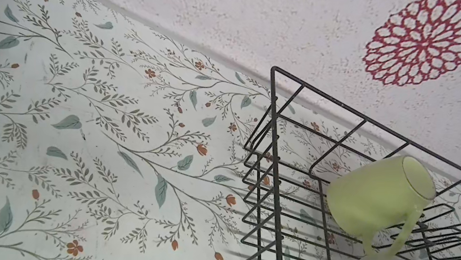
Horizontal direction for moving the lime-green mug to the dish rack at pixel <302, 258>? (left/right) Left
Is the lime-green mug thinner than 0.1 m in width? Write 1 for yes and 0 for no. 0
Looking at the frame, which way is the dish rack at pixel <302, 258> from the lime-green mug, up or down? Down
